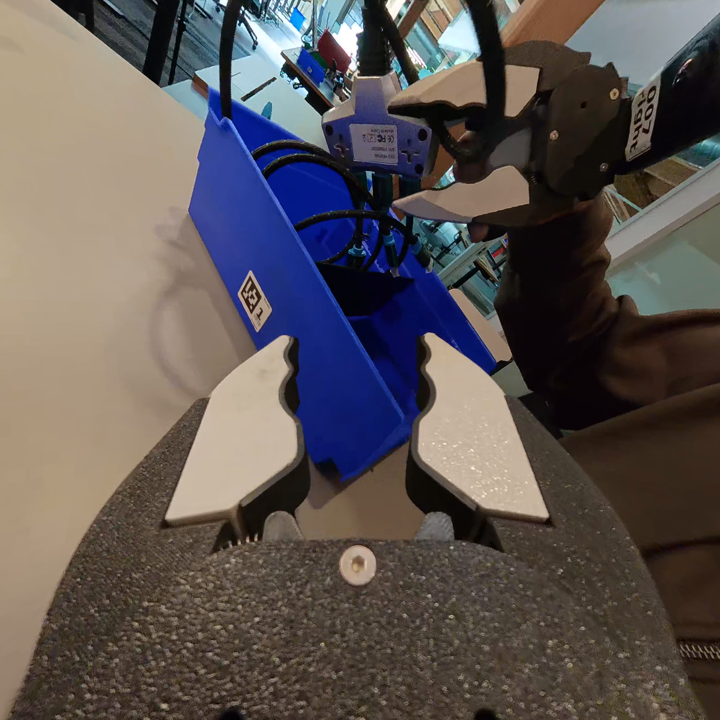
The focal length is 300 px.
> Find the depth of the white table at column 78, row 195.
Options: 22.2 cm | 8.5 cm | 35.8 cm | 13.7 cm
22.2 cm
> how far away is the white table at column 78, row 195 from the grey hub at column 375, row 133
Options: 22.1 cm | 37.3 cm
22.1 cm
> Is the grey hub at column 375, row 133 further away from the camera than point column 353, row 308?
Options: Yes | No
No
> Determine the additional camera distance of point column 189, row 108 over point column 486, row 437.
Options: 188.4 cm | 59.2 cm | 33.2 cm | 105.6 cm
105.6 cm
> How much distance separates the camera from point column 536, row 299?
Options: 34.0 cm | 9.1 cm | 17.6 cm | 4.7 cm
34.0 cm
> Let me know the depth of point column 447, row 214.
Options: 12.8 cm | 21.0 cm
21.0 cm
> camera to point column 194, row 16 distance pls
Options: 370.8 cm | 160.2 cm | 243.8 cm | 105.4 cm
370.8 cm
> Depth of point column 331, row 516 from the viewer?
Options: 85.8 cm | 43.4 cm | 11.1 cm | 22.0 cm
22.0 cm
